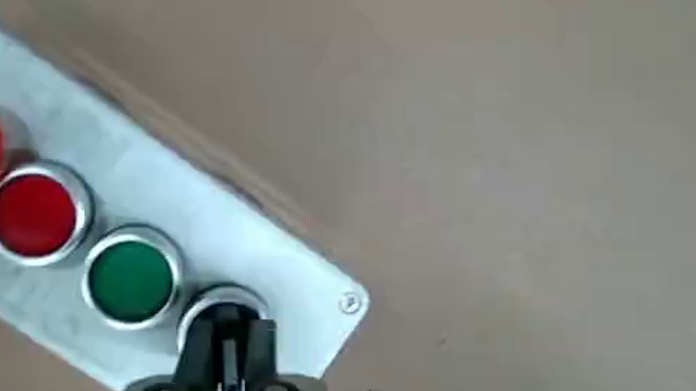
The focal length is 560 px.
Operator: How big is the gap between the gripper tips and the small red button at (33,212)?
Robot: 69mm
Operator: Sideways move to line up with the green button at (132,282), please.
Robot: left 31mm
Operator: How much more forward travel do the fingers need to be level with the green button at (132,282)?
Robot: 5mm
Operator: In the wrist cam, what up/down offset separates the end effector's pointing axis from the green button at (132,282)?
Robot: up 16mm
